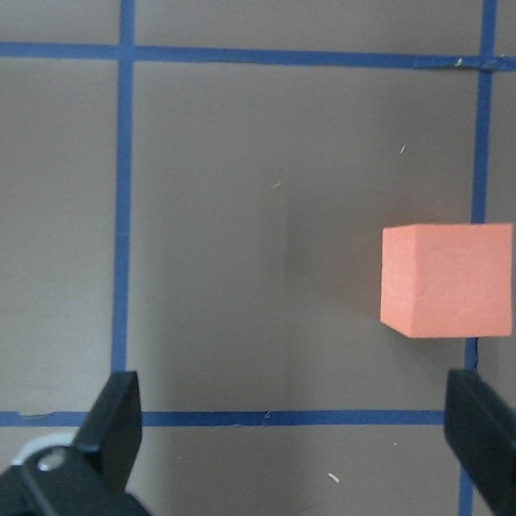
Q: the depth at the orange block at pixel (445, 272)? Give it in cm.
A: 29.1 centimeters
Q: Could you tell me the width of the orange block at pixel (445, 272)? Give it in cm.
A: 7.7 centimeters
